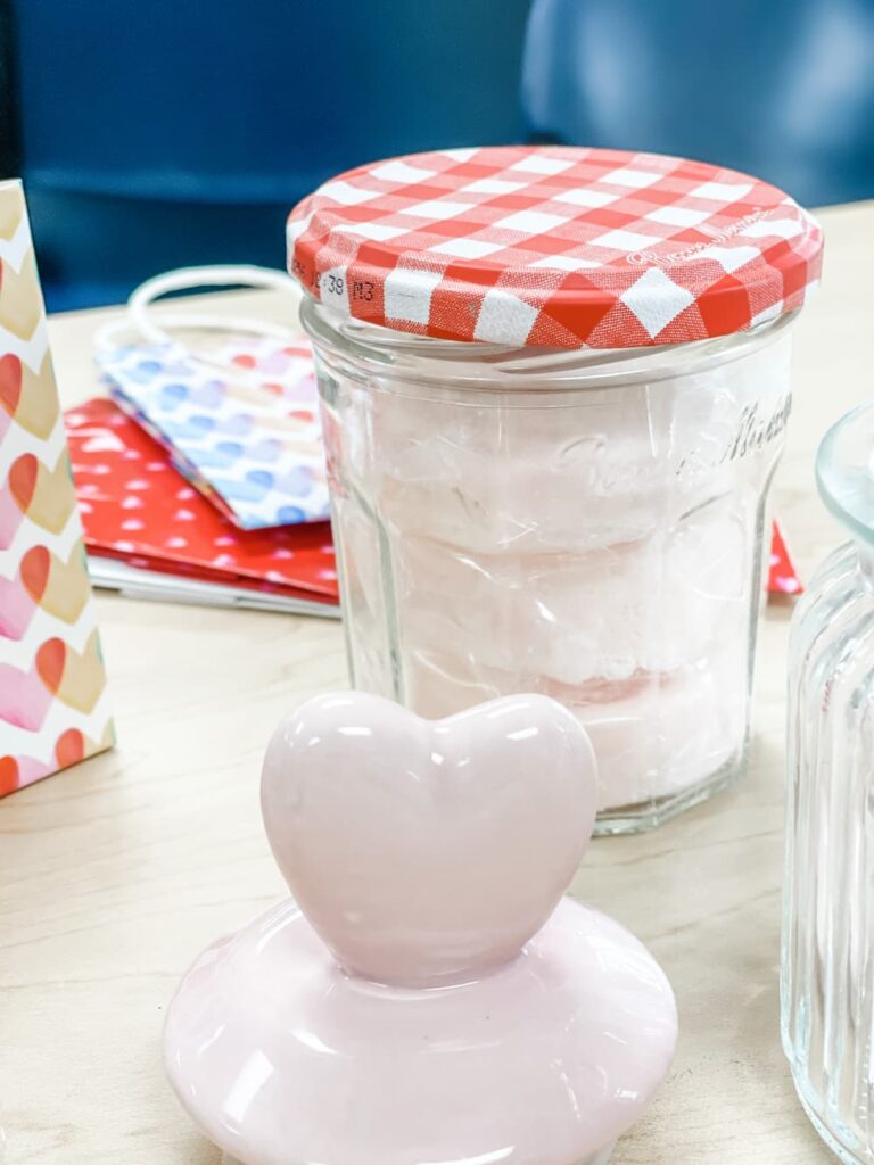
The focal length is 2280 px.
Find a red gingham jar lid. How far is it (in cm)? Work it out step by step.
Position in the image: (553, 248)
Opposite edges: (288, 239), (819, 253)
Apparent span = √((819 - 288)² + (253 - 239)²) = 531 px
Actual span ≈ 8.3 cm
Depth = focal length · actual span / apparent span = 2280 · 8.3 / 531 = 35.6 cm
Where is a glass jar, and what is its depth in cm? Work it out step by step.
Position in the image: (559, 439)
Opposite edges: (506, 150), (628, 831)
Apparent span = √((628 - 506)² + (831 - 150)²) = 692 px
Actual span ≈ 11.1 cm
Depth = focal length · actual span / apparent span = 2280 · 11.1 / 692 = 36.6 cm
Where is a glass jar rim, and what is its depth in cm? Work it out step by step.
Position in the image: (521, 358)
Opposite edges: (314, 345), (780, 335)
Apparent span = √((780 - 314)² + (345 - 335)²) = 466 px
Actual span ≈ 7.3 cm
Depth = focal length · actual span / apparent span = 2280 · 7.3 / 466 = 35.7 cm
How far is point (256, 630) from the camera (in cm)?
45.4
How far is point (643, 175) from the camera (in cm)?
39.7
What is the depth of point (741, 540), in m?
0.386
